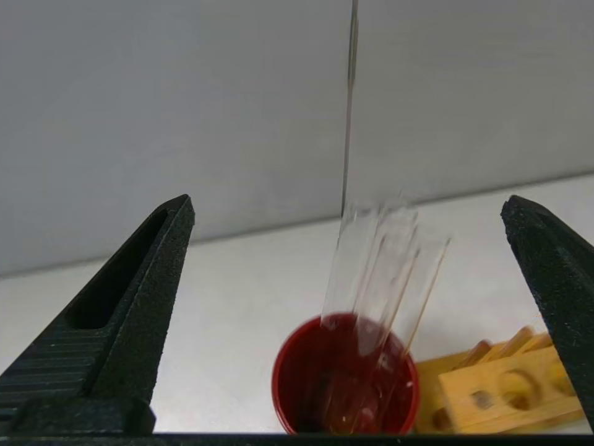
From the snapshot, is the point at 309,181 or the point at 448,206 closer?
the point at 309,181

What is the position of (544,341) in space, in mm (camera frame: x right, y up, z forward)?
(158, -75, 246)

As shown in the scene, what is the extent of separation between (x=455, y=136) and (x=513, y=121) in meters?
0.053

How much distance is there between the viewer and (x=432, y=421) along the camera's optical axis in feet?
0.893

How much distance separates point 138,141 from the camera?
0.963 ft

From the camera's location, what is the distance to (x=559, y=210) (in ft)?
1.292

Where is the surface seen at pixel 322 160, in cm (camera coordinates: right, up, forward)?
(2.2, 5.3, 33.8)

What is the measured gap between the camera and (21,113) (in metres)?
0.263

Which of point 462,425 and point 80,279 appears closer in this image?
point 462,425

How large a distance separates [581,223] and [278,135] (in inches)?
12.40

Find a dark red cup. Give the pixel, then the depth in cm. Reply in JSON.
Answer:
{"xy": [344, 378], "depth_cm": 27.8}

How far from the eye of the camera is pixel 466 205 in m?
0.405

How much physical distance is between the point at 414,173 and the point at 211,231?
201 mm

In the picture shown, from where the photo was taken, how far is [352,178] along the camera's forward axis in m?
0.363

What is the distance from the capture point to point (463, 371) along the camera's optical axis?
0.222 meters

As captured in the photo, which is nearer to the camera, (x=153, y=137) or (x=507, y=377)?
(x=507, y=377)

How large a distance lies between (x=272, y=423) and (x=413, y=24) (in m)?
0.296

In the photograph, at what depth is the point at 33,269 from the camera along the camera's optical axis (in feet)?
1.266
